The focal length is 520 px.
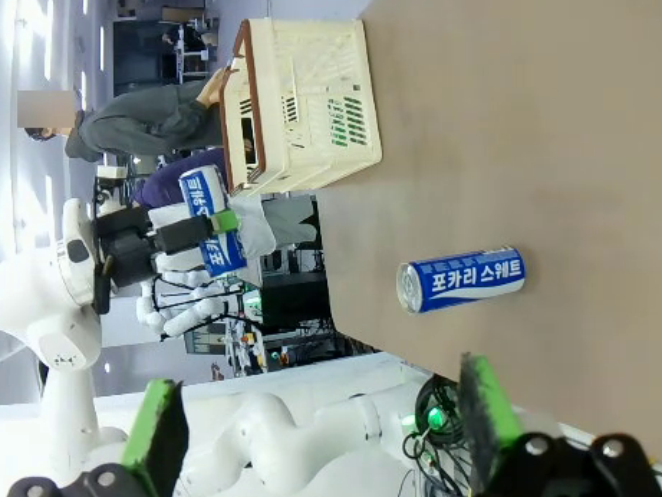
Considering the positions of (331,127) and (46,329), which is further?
(331,127)

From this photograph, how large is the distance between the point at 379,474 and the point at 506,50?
1508 millimetres

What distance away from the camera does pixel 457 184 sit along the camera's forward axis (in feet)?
2.071

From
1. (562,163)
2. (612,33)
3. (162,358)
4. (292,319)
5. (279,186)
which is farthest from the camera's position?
(162,358)

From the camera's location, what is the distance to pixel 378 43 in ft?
2.569

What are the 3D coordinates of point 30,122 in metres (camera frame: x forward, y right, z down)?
(1.975, -1.315, -0.544)

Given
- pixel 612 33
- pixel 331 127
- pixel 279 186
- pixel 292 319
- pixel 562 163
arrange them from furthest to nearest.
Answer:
pixel 292 319
pixel 279 186
pixel 331 127
pixel 562 163
pixel 612 33

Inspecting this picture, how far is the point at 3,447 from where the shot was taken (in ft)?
5.276

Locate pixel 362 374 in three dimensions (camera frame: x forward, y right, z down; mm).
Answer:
(1984, 123, 488)

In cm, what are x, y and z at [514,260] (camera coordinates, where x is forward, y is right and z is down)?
(51.7, 19.0, 1.3)

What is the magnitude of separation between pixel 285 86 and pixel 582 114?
0.486 meters

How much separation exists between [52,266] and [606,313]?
586 mm

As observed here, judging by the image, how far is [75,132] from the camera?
1.890 metres

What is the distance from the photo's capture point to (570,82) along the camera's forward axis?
1.373 ft

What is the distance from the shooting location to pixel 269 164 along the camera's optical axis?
765mm

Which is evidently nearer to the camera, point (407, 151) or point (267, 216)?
point (407, 151)

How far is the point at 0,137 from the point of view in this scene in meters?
3.358

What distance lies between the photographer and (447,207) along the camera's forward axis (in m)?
0.663

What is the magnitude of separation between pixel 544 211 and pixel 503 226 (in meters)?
0.075

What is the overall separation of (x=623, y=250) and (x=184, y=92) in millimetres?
1873

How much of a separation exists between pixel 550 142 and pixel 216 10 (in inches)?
258.44

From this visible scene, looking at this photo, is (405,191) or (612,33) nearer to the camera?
(612,33)

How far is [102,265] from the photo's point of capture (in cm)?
56.6
